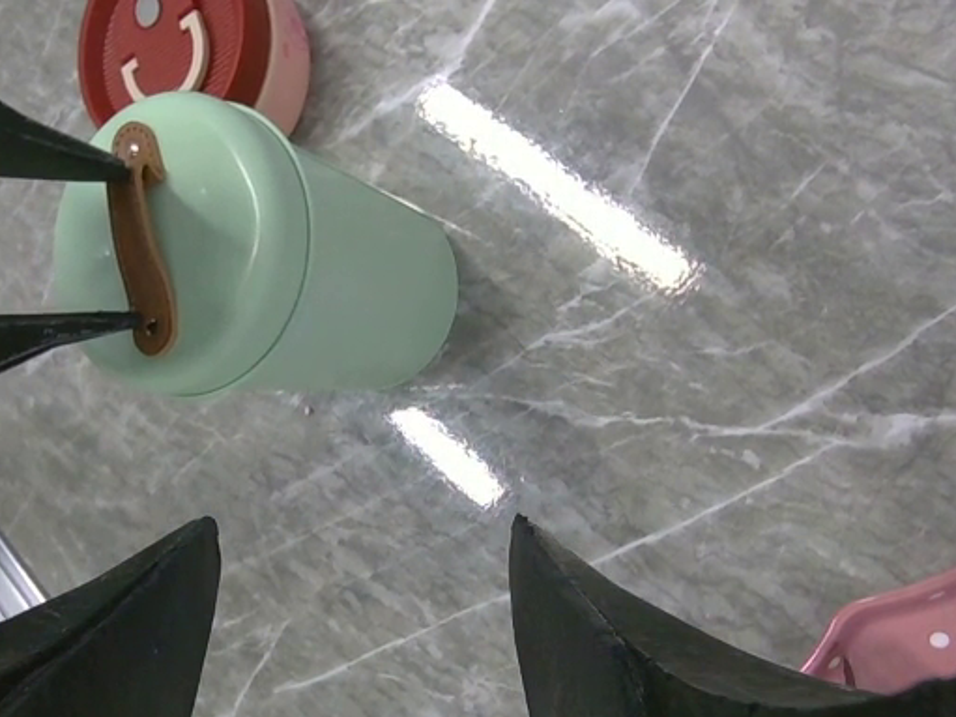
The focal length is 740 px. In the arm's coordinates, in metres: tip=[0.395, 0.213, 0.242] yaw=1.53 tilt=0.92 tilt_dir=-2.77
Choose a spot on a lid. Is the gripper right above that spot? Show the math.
Lid: pixel (144, 47)
Where the gripper would land: (601, 459)
Offset right in the picture ≈ -0.222 m
Offset up in the picture ≈ 0.211 m
Picture right, in the arm's axes = (cos(yaw), sin(yaw)) = (cos(1.53), sin(1.53)) = (0.041, 0.999)
Picture up, in the arm's axes = (-sin(yaw), cos(yaw)) = (-0.999, 0.041)
Move = offset right * picture right + offset up * picture up = -0.222 * (0.041, 0.999) + 0.211 * (-0.999, 0.041) = (-0.220, -0.213) m
New position = tip + move = (0.395, 0.213) + (-0.220, -0.213) = (0.175, 0.000) m
Distance to move = sqrt((-0.220)^2 + (-0.213)^2) = 0.306 m
Lined up (within 0.02 m)? 0.306 >= 0.02, so no
